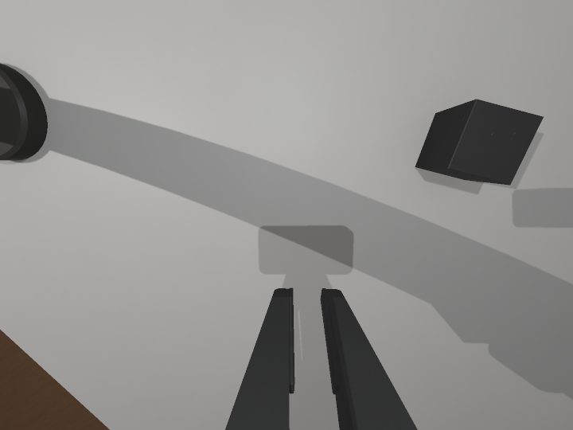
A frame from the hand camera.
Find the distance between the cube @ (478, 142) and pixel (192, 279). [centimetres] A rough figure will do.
29

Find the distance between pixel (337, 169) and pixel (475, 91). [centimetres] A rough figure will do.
13

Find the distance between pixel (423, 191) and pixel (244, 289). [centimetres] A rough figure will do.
21

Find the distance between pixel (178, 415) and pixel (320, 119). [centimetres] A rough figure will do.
41

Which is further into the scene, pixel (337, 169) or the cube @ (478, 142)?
pixel (337, 169)

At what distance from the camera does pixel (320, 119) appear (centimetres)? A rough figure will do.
21

